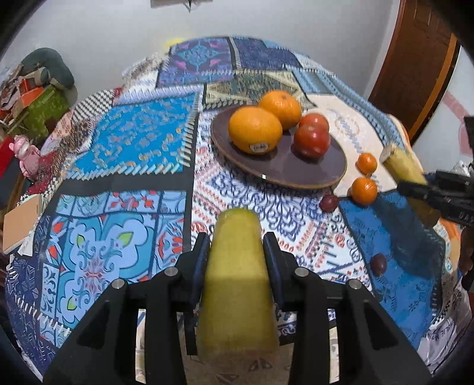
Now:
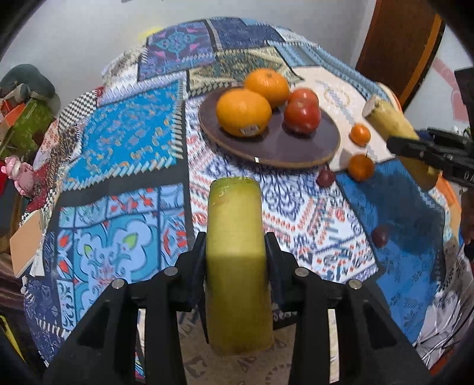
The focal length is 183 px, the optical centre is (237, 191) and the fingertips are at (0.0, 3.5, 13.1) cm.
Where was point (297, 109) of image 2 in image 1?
[308, 133]
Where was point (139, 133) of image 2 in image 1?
[150, 136]
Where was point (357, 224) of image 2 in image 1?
[356, 251]
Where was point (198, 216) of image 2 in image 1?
[197, 225]
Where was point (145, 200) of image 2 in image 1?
[146, 201]
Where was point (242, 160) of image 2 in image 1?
[248, 177]
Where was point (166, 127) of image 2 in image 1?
[177, 134]
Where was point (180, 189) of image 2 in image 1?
[183, 196]
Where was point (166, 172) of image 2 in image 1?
[171, 177]
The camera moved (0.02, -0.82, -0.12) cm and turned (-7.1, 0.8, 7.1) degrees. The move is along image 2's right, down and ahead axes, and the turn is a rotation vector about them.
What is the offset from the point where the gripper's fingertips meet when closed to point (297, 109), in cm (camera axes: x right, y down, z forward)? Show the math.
Same point in image 1: (308, 133)
Lens distortion: too large to triangulate
Estimated depth ≈ 19.9 cm
Right of the camera ≈ 7.4 cm
Down from the camera ≈ -10.0 cm
Offset = (right, down, depth) - fingertips = (7.4, -10.0, 19.9) - (0.0, 3.5, 13.1) = (7.4, -13.5, 6.8) cm
Would the fingertips close on that exact spot? no
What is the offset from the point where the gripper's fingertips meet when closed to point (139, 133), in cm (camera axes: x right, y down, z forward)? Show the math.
Same point in image 1: (150, 136)
Lens distortion: too large to triangulate
Estimated depth ≈ 22.1 cm
Right of the camera ≈ -13.9 cm
Down from the camera ≈ -8.2 cm
Offset = (right, down, depth) - fingertips = (-13.9, -8.2, 22.1) - (0.0, 3.5, 13.1) = (-13.9, -11.7, 9.0) cm
Would the fingertips close on that exact spot? no
